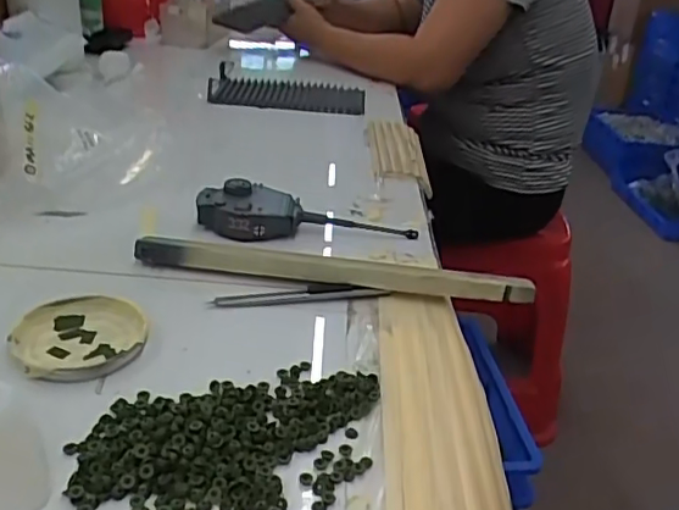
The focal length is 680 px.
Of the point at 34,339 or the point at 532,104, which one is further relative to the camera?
the point at 532,104

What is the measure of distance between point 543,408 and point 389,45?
0.88 metres

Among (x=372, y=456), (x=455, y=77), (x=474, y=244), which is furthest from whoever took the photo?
(x=474, y=244)

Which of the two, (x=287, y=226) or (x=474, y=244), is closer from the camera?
(x=287, y=226)

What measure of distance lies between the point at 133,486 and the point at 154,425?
3.4cm

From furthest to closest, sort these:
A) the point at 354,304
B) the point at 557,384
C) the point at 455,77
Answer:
the point at 557,384
the point at 455,77
the point at 354,304

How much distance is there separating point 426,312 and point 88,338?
0.753 feet

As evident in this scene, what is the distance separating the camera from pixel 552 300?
4.712 feet

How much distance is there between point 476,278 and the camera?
0.50 meters

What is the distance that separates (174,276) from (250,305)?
0.230 ft

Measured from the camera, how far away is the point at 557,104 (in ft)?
4.14

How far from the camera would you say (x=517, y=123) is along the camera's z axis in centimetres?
124.8

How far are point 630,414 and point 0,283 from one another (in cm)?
181.5

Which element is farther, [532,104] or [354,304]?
[532,104]

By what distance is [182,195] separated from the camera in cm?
63.7

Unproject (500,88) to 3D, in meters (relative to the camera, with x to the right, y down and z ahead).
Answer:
(0.282, -0.292, 1.202)

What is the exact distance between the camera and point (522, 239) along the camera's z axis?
132.9 centimetres

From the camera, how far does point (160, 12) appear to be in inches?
49.97

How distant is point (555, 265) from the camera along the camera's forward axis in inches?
54.68

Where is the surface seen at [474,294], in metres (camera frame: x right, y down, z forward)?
(0.097, 0.028, 0.490)

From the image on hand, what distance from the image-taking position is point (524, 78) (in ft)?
3.94

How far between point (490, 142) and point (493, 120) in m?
0.04

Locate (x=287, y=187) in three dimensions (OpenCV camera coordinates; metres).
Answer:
(-0.100, -0.129, 1.307)
